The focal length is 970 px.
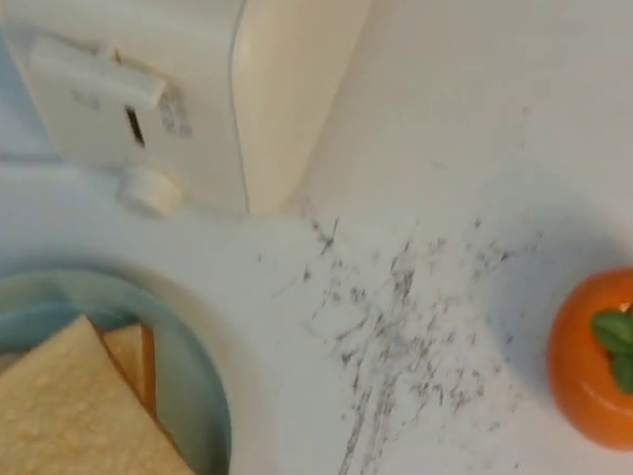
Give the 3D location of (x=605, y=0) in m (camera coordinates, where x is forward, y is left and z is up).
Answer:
(0.594, -0.179, 0.147)

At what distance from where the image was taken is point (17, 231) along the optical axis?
56.1 centimetres

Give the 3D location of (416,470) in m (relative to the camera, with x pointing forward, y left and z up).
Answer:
(0.487, -0.051, -0.118)

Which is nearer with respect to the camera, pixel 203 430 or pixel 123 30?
pixel 123 30

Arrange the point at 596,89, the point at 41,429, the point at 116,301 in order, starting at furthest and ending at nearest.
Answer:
1. the point at 596,89
2. the point at 116,301
3. the point at 41,429

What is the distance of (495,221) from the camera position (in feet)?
1.770

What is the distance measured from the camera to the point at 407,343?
20.26 inches

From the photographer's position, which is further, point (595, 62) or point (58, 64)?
point (595, 62)

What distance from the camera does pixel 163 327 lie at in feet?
1.700

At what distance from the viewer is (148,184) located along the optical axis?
1.636 ft

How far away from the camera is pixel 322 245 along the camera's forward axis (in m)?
0.543

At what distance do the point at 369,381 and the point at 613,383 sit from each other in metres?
0.129

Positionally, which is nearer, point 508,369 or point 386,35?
point 508,369

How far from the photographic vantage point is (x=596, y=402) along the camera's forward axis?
44.3 cm

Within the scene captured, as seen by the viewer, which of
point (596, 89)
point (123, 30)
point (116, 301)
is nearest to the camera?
point (123, 30)

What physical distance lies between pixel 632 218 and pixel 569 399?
0.131 meters

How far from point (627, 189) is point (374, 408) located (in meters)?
0.191

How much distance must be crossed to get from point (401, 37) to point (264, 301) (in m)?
0.187

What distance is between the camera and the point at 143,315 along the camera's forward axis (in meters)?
0.522

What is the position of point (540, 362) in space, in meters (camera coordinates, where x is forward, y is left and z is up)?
(0.505, -0.118, -0.066)

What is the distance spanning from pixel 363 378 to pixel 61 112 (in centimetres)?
20.2

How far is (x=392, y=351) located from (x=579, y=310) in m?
0.105

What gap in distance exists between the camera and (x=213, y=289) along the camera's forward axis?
1.761 ft
